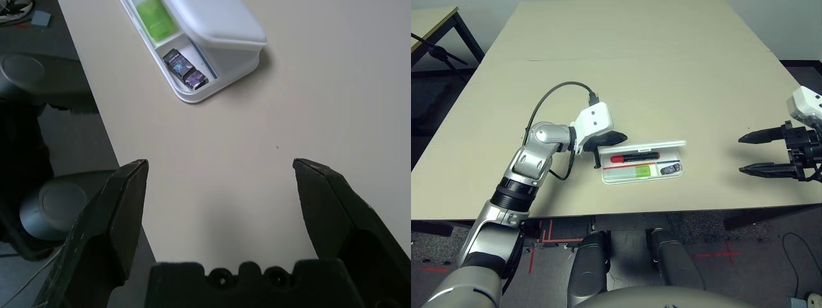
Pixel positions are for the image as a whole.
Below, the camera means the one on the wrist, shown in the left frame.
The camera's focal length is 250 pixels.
Looking at this photo, what's the depth of the spot at pixel 156,271? (Unit: centimeters)
6.1 cm
Which object has the greater depth, the spot at pixel 63,35 or the pencil case near 188,97?
the spot at pixel 63,35
how far is it the pencil case near 188,97 to the spot at pixel 175,66
(Unit: centimeters)
3.5 cm
From this vantage point, how far off is the spot at pixel 46,231? (Unit: centimeters)
33.1 cm
What's the depth of the spot at pixel 395,159 in this frame? (Unit: centimeters)
19.4 cm
depth check: the spot at pixel 274,257 vs the spot at pixel 165,107, which is farther
the spot at pixel 165,107
